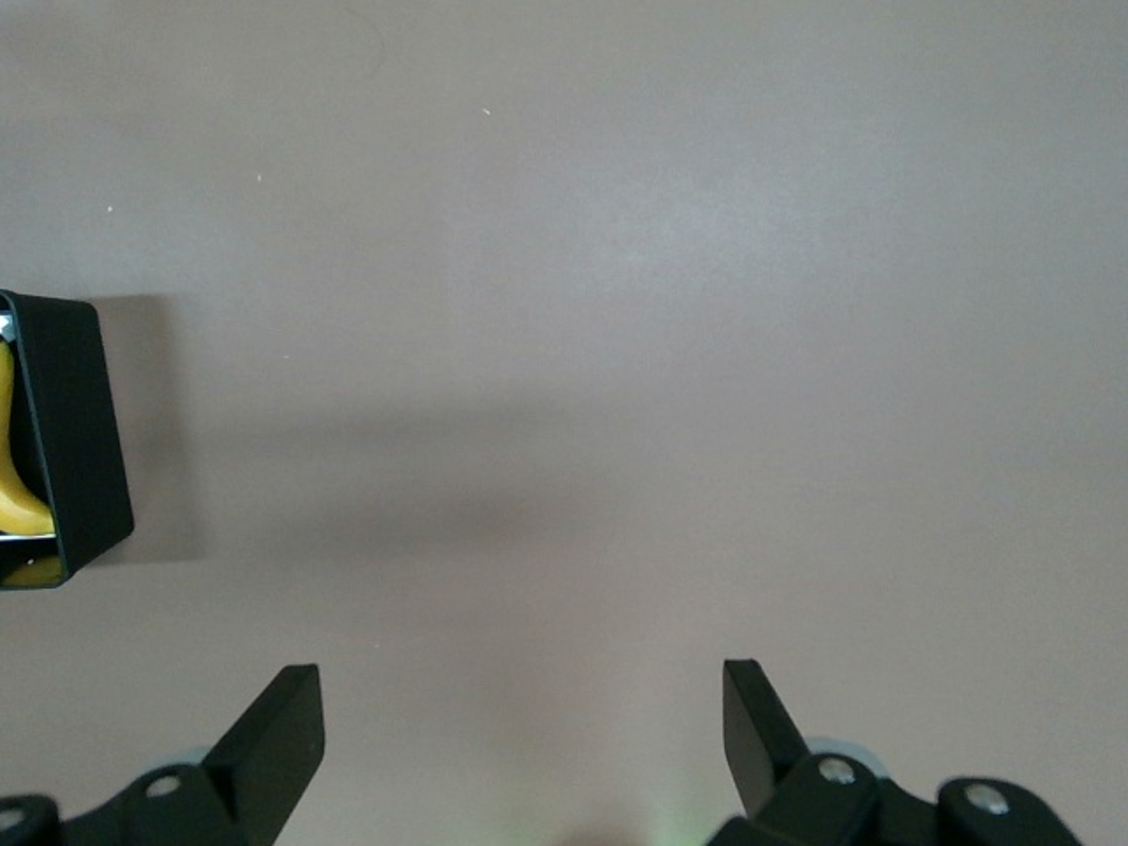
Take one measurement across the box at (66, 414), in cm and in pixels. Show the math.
Real span ≈ 23.3 cm
Edges: (66, 300), (66, 580)
Span in the image = 580 - 300 = 280 px
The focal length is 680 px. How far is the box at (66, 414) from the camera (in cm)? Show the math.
Depth = focal length * real span / span in the image = 680 * 23.3 / 280 = 56.6 cm
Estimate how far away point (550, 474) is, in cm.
63.4
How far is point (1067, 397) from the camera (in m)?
0.608
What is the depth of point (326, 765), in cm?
69.6
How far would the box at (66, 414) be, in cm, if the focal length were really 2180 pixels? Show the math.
Depth = focal length * real span / span in the image = 2180 * 23.3 / 280 = 181.4 cm
